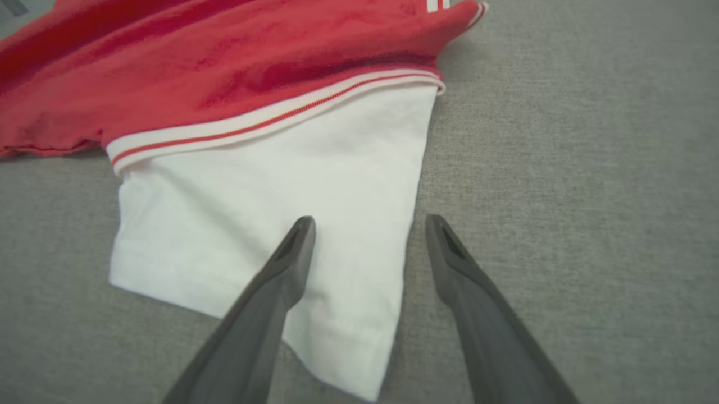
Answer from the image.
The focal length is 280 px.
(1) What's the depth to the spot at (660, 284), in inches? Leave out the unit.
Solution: 3.5
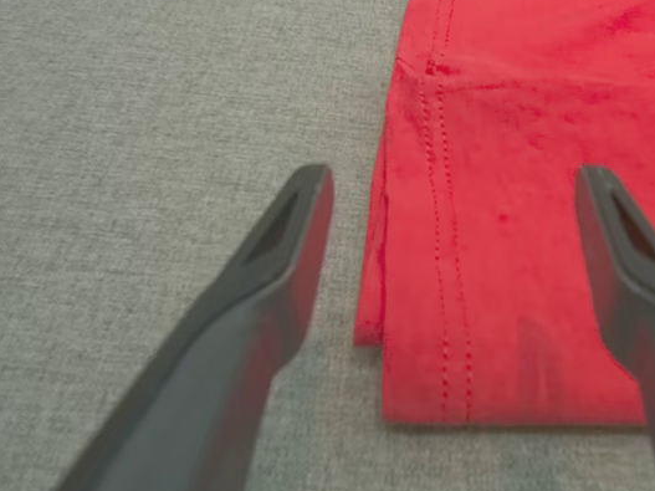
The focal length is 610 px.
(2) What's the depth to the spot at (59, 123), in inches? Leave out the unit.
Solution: 7.3
